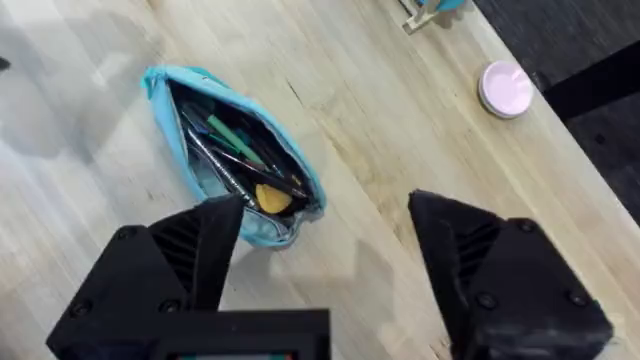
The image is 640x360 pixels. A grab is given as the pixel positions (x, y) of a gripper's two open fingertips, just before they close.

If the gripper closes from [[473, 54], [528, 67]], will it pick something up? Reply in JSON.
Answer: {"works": false, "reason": "slips"}

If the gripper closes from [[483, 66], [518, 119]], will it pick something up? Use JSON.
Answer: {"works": true}

